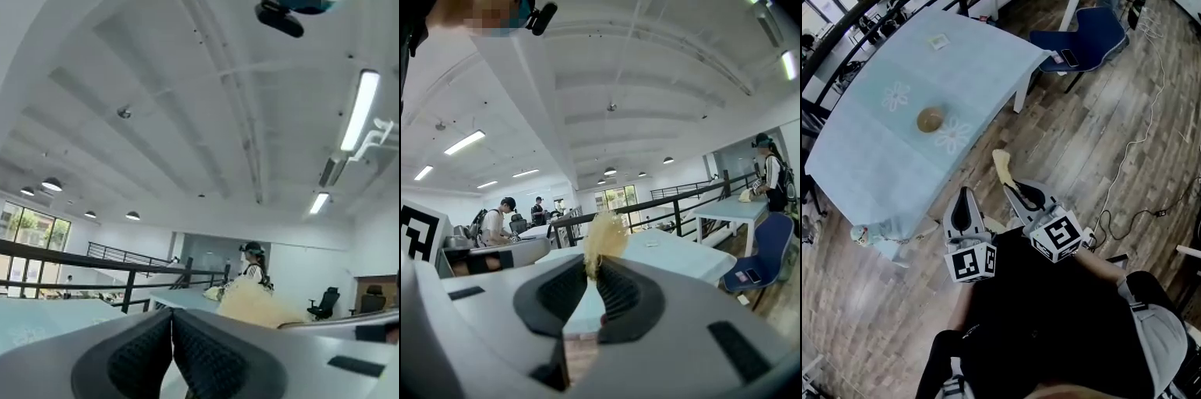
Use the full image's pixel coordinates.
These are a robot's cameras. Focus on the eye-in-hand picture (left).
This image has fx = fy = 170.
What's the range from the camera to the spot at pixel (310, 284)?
421.3 cm
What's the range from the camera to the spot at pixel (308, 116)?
243.4 cm
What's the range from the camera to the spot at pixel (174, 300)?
149.9 cm
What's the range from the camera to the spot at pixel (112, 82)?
248.7 cm
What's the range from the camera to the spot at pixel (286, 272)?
453.8 cm
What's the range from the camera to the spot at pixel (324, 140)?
277.0 cm
